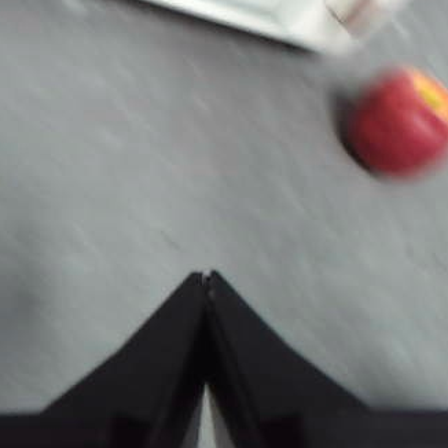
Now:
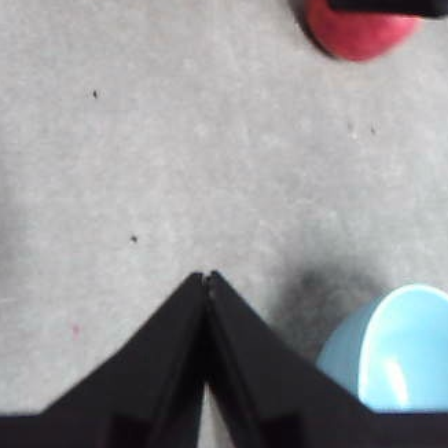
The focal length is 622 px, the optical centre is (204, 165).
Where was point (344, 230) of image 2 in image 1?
[412, 362]
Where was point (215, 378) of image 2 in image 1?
on the gripper
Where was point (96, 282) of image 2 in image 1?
hidden
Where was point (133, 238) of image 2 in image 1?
hidden
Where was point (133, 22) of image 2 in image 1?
[203, 173]
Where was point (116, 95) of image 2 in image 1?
[187, 237]
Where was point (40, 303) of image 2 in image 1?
hidden
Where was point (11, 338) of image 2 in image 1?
out of view
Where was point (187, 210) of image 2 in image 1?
hidden
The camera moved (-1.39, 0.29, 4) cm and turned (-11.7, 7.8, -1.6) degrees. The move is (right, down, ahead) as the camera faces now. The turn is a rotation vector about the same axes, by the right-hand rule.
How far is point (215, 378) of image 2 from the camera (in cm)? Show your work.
Same point in image 1: it moves with the camera, so can't triangulate
Depth ~ 10.8 cm
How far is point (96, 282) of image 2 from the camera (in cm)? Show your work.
Same point in image 1: hidden, so can't triangulate
Depth ~ 26.8 cm
